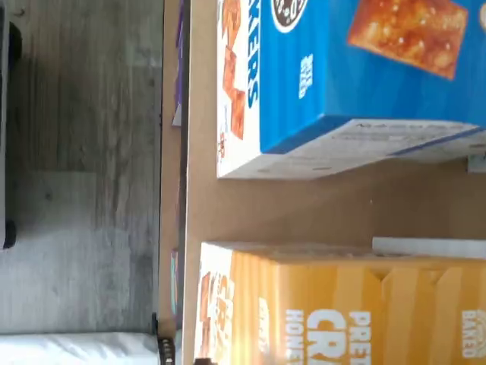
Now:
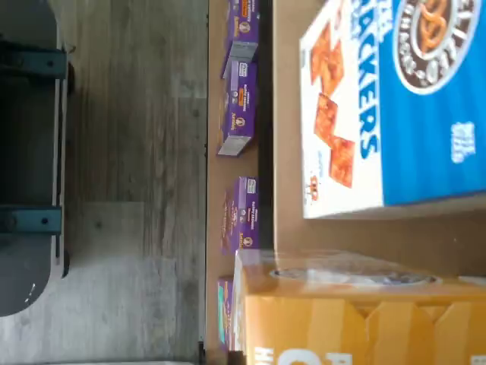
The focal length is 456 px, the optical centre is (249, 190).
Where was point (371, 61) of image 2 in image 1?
[256, 5]
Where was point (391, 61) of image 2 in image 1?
[269, 2]
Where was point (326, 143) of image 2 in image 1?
[229, 96]
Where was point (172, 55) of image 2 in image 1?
[127, 22]
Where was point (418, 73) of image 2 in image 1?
[284, 11]
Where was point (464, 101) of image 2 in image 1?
[308, 33]
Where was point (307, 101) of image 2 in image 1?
[220, 56]
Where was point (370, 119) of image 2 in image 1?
[254, 66]
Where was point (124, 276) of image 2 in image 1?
[76, 248]
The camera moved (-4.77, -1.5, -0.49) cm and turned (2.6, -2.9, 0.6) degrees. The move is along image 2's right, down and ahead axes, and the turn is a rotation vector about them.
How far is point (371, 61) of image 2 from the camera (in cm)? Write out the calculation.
In image 1: (256, 5)
Lens distortion: small
Corrected for the turn = (256, 5) rotated by (-2.6, 2.9, -0.6) degrees = (277, 28)
Shift in x = 277 − 371 = -94 px
Pixels from centre = 277 − 249 = 28 px
Depth = (focal length × move right − pixels from centre × move ahead) ÷ shift = (456 × (-4.77) − 28 × (-0.49)) ÷ (-94) = (-2175.12 − (-13.72)) ÷ (-94) = -2161.4 ÷ (-94) = 23.0 cm
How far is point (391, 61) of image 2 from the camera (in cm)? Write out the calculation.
In image 1: (269, 2)
Lens distortion: small
Corrected for the turn = (269, 2) rotated by (-2.6, 2.9, -0.6) degrees = (290, 25)
Shift in x = 290 − 391 = -101 px
Pixels from centre = 290 − 249 = 41 px
Depth = (focal length × move right − pixels from centre × move ahead) ÷ shift = (456 × (-4.77) − 41 × (-0.49)) ÷ (-101) = (-2175.12 − (-20.09)) ÷ (-101) = -2155.03 ÷ (-101) = 21.3 cm
